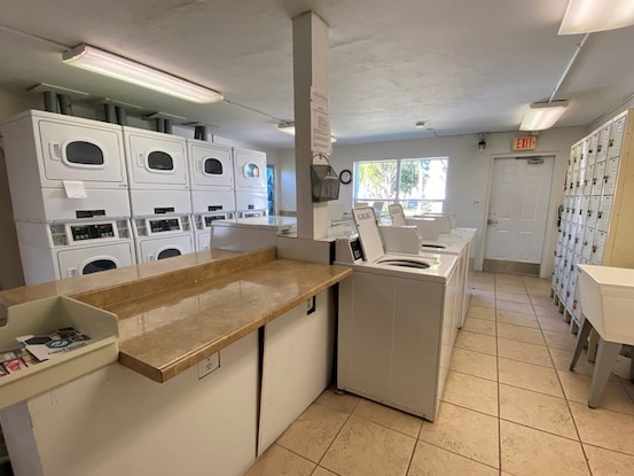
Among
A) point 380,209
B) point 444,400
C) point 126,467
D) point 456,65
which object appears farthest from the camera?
point 380,209

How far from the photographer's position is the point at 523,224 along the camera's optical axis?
16.6 feet

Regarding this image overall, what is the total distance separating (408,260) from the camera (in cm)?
213

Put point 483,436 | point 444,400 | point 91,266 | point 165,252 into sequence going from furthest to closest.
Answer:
point 165,252 → point 91,266 → point 444,400 → point 483,436

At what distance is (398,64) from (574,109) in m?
2.76

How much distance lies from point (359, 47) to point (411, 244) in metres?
1.51

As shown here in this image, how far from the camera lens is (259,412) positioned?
154 cm

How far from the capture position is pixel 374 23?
1924 mm

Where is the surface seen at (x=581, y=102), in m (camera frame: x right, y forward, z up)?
(3.05, 3.34, 1.55)

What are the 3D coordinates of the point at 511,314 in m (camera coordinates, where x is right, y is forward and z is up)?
(2.29, 3.37, -0.91)

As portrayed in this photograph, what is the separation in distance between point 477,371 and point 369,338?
109 cm

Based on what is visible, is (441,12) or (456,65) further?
(456,65)

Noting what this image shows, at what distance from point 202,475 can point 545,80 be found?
3.88 meters

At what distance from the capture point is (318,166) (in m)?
2.03

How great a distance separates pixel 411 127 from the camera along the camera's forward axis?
475 cm

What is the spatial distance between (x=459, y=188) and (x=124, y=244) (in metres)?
5.17

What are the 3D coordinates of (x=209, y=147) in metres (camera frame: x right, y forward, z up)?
(-1.40, 4.08, 1.18)

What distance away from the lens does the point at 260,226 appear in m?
2.31

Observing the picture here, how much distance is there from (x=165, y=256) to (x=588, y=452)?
4.02 metres

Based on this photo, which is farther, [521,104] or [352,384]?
[521,104]

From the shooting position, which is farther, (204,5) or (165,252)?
(165,252)

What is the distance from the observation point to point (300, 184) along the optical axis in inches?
82.4

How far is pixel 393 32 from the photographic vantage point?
2022 mm
